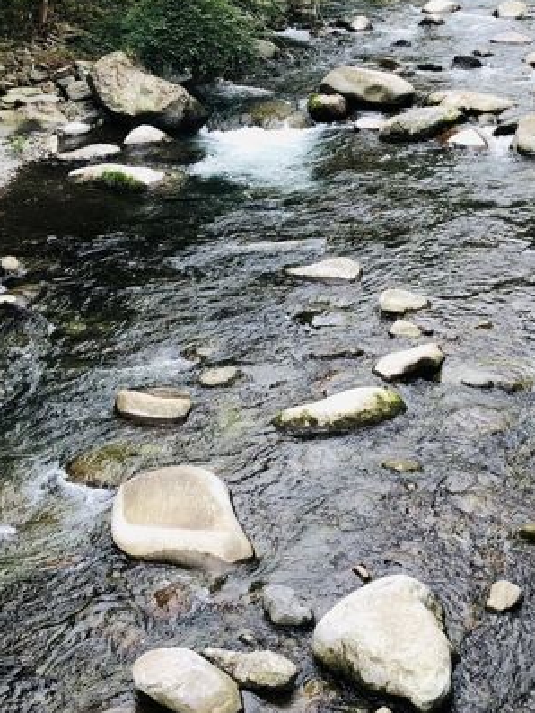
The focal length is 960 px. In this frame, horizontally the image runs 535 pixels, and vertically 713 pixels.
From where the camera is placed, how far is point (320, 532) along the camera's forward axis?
5.27 m

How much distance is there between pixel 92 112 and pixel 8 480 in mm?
7357

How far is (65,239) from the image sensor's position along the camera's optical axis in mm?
9017

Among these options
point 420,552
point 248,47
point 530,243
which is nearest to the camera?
point 420,552

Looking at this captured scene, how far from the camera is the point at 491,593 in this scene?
477 cm

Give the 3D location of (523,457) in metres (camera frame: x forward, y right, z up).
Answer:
(5.69, 1.50, -0.58)

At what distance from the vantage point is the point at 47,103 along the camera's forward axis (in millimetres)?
12113

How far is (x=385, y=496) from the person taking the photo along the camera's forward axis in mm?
5486

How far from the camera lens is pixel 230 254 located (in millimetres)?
8636

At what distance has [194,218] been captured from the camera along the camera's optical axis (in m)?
9.45

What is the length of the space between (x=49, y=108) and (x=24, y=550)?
796 centimetres

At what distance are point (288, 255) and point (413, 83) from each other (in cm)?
533

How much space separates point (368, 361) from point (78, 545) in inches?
95.2

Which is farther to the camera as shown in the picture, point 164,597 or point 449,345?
point 449,345

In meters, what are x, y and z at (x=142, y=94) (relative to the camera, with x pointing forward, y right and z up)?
(11.78, -1.55, 3.25)

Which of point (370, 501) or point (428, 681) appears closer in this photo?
point (428, 681)

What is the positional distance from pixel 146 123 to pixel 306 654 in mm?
8433

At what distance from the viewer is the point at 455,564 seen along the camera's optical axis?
16.3 feet

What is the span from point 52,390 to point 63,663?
2.43 meters

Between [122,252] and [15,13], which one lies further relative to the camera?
[15,13]

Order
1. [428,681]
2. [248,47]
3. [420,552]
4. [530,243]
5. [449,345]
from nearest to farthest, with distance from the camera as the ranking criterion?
[428,681], [420,552], [449,345], [530,243], [248,47]

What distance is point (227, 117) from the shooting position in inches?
476

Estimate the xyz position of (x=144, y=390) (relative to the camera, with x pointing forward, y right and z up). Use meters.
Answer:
(6.58, -0.81, -0.21)
